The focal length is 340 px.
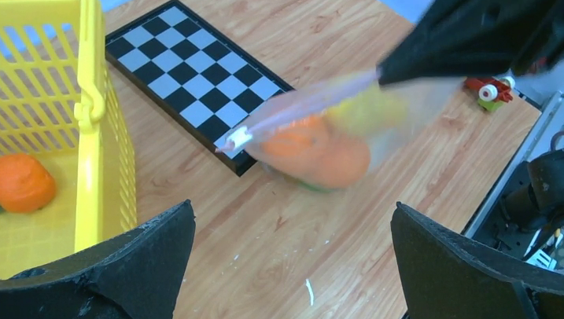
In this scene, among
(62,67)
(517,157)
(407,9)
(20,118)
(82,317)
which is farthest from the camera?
(407,9)

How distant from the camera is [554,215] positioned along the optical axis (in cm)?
42.1

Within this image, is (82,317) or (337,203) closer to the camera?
(82,317)

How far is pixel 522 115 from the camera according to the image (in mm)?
611

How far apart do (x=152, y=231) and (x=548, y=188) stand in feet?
1.578

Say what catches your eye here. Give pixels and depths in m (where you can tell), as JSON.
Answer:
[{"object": "small red toy", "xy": [490, 90], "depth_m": 0.579}, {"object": "bag", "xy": [326, 137]}]

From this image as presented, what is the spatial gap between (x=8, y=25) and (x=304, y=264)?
0.407 meters

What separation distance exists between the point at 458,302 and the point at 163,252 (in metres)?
0.090

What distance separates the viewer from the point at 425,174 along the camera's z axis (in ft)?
1.753

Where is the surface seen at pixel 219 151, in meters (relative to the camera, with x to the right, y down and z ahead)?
(-0.088, -0.011, 0.481)

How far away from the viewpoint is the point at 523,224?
0.479 metres

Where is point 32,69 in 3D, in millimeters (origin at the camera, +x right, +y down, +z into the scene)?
(-280, -101, 393)

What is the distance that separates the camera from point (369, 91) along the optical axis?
0.771ft

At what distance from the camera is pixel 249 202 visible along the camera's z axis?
487 mm

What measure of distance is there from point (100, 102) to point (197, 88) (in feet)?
0.902

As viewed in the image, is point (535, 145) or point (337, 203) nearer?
point (337, 203)

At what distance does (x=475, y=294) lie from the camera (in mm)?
78

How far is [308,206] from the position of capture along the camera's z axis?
1.611 ft
